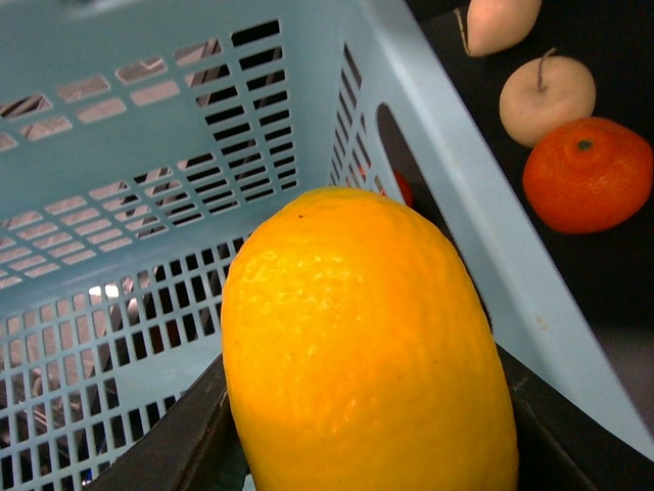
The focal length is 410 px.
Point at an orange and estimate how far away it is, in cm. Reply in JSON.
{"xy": [366, 384], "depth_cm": 6.1}
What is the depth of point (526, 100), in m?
0.40
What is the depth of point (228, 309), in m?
0.07
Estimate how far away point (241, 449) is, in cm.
7.9
